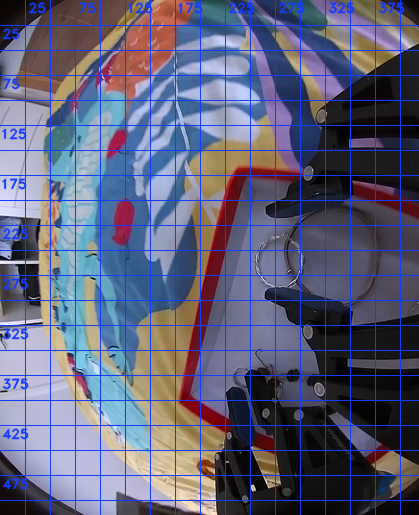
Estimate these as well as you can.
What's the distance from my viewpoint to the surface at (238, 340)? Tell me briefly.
The camera is 15.3 cm from the surface at (238, 340).
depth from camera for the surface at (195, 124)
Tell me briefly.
The camera is 17.0 cm from the surface at (195, 124).
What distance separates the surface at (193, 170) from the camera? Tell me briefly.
Roughly 15.9 cm from the viewpoint.
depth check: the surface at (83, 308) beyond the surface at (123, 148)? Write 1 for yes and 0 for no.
1
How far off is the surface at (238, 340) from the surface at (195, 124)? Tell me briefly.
Around 20.7 cm.
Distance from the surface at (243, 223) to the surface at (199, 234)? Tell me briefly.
Around 4.0 cm.
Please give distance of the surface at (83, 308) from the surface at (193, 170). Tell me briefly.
35.7 cm or so.
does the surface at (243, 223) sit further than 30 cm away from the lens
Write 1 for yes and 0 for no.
0
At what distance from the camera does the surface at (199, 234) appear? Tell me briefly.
Approximately 16.2 cm.
